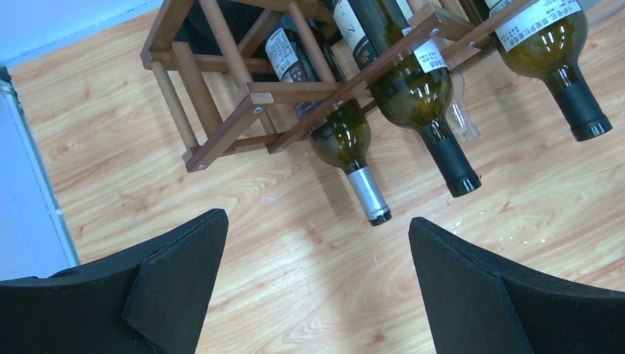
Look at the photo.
Euclidean distance, fingertips → the wine bottle seen at <339, 138>? Round it.
The wine bottle seen at <339, 138> is located 0.23 meters from the end effector's fingertips.
Which way must you shift to be aligned with the dark bottle seen at <410, 91>: left or right?
Aligning the TCP with the dark bottle seen at <410, 91> requires a shift to the right.
how much to nudge the hand left or right for the rack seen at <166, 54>
Round it.
Taken left-right from the claw, the rack is located 0.15 meters to the left.
How far does the TCP still need to travel forward to reach the level of the dark bottle seen at <410, 91>? Round it.
Along where the gripper points, the separation between its tips and the dark bottle seen at <410, 91> is 0.17 meters.
